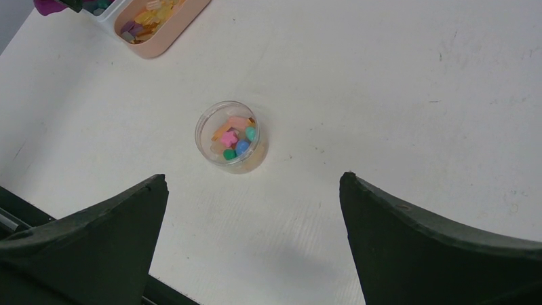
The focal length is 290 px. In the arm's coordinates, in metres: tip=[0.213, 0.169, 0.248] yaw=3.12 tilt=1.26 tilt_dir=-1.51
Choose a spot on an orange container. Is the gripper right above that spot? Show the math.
Orange container: at (153, 47)
Spot straight below the gripper: (297, 224)
Offset right in the picture ≈ -0.221 m
Offset up in the picture ≈ 0.288 m
Picture right, in the arm's axes = (cos(yaw), sin(yaw)) = (cos(3.12), sin(3.12)) = (-1.000, 0.022)
Picture up, in the arm's axes = (-sin(yaw), cos(yaw)) = (-0.022, -1.000)
Move = offset right × picture right + offset up × picture up = -0.221 × (-1.000, 0.022) + 0.288 × (-0.022, -1.000) = (0.215, -0.293) m
New position = tip + move = (0.213, 0.169) + (0.215, -0.293) = (0.428, -0.124) m
Distance to move = √(0.215² + (-0.293)²) = 0.363 m
Lined up (within 0.02 m)? 0.363 ≥ 0.02, so no
